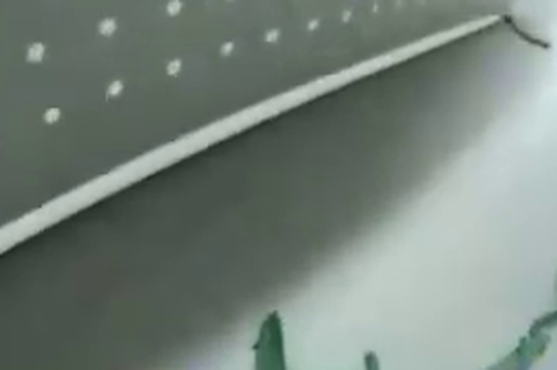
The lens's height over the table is 15 cm.
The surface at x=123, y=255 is 0 cm above the table.
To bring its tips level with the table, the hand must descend 2 cm.
